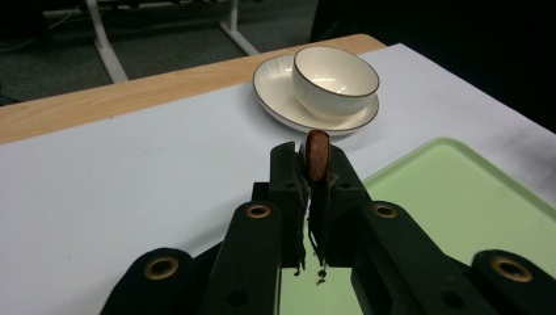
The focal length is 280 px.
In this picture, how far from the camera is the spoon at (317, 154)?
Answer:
Depth: 92 millimeters.
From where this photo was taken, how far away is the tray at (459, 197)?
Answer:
About 344 millimeters.
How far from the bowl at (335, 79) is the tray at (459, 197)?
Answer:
Roughly 223 millimeters in a straight line.
